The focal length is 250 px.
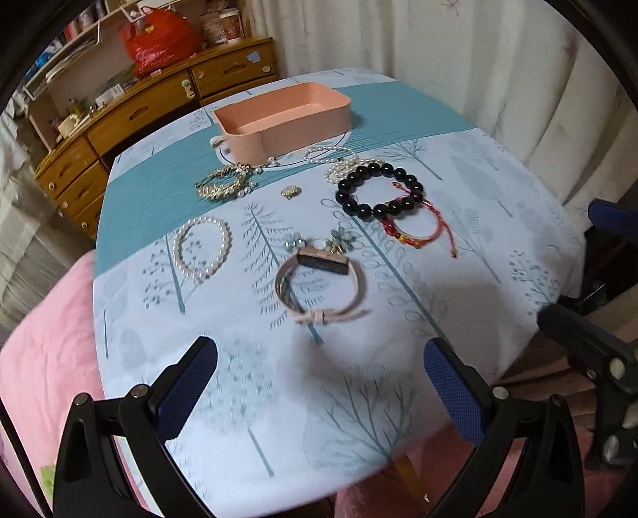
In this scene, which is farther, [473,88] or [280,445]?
[473,88]

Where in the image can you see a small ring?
(290,192)

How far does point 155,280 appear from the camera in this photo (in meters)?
0.218

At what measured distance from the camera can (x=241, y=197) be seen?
10.23 inches

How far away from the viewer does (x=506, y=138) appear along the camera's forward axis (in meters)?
0.288

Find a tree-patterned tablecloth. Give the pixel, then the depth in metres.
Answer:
[359, 398], 0.162 metres

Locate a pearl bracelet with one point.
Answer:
(201, 247)

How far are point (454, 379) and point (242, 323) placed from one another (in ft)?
0.537

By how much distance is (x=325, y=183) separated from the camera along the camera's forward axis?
0.857ft

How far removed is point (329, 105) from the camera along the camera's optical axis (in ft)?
1.094

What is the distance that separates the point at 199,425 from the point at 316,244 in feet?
0.631

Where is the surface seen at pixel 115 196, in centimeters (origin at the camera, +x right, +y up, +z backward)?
(-34.8, 12.6, -30.0)

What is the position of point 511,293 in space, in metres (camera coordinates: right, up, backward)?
(0.193, -0.023, -0.187)

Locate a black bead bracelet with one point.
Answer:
(379, 191)

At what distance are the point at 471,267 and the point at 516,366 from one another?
107mm

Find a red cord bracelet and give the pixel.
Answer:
(414,231)

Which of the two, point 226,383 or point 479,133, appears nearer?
point 226,383

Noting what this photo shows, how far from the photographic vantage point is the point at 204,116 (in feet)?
1.273

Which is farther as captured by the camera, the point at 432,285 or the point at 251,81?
the point at 251,81

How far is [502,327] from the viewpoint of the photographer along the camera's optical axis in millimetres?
173

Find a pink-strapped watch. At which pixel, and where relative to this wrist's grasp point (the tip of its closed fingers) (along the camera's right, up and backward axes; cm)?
(319, 285), offset (0.1, 2.2, -7.5)

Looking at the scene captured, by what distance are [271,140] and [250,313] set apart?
8.03 inches

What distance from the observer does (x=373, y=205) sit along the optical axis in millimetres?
242
